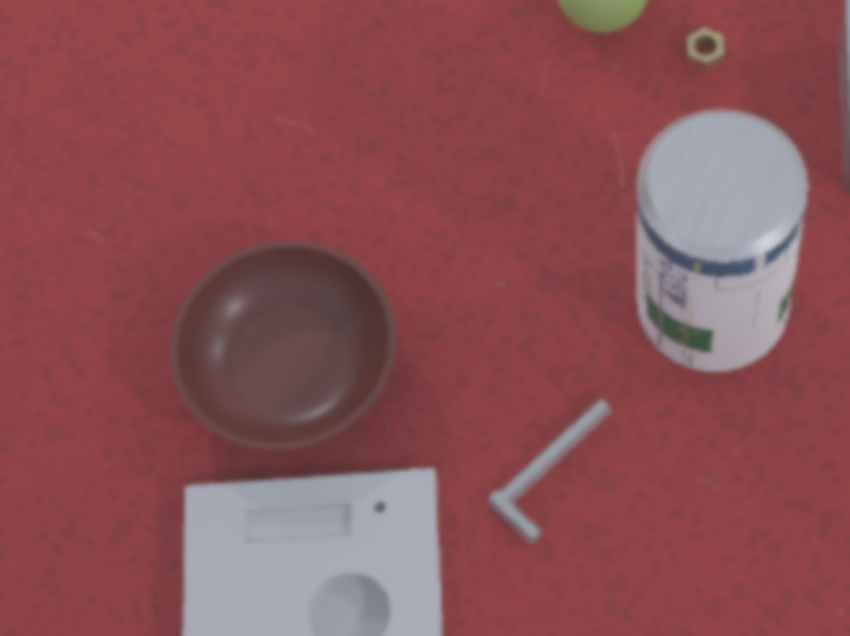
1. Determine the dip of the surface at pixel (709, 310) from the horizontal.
roughly 90°
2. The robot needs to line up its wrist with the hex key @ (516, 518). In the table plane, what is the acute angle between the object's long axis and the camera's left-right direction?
roughly 43°
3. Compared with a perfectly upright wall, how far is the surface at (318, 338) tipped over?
roughly 90°
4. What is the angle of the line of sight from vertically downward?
roughly 24°
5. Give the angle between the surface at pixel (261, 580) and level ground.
roughly 0°
